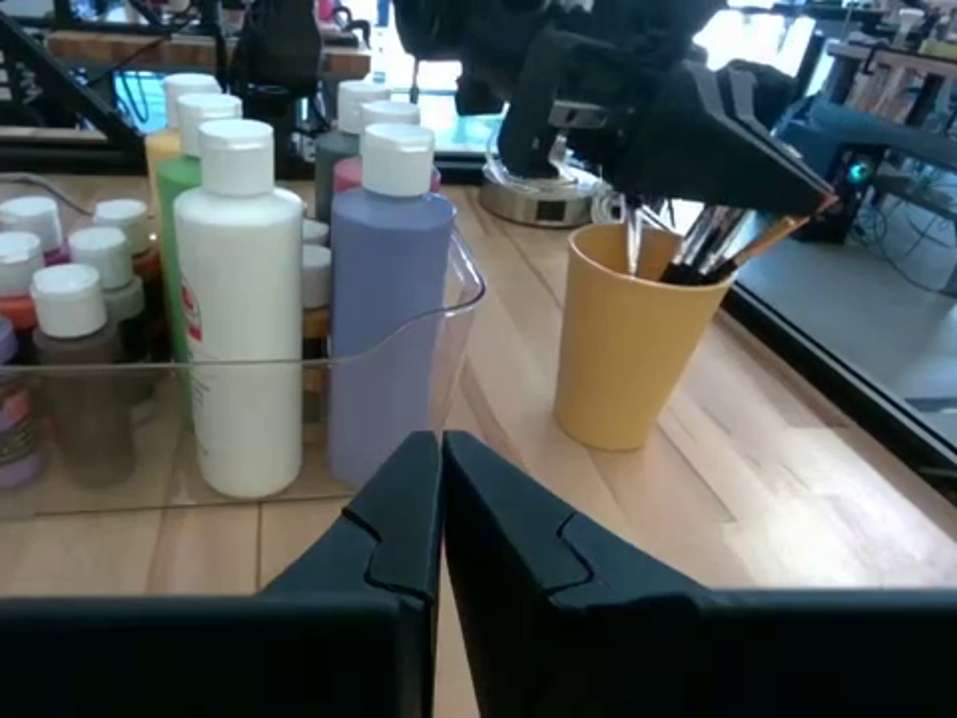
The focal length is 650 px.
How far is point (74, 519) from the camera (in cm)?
28.8
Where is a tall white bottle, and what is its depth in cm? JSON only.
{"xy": [238, 216], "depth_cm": 22.9}
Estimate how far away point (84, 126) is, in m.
0.741
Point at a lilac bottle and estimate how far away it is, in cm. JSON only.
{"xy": [391, 220], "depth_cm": 24.2}
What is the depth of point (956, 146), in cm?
276.1
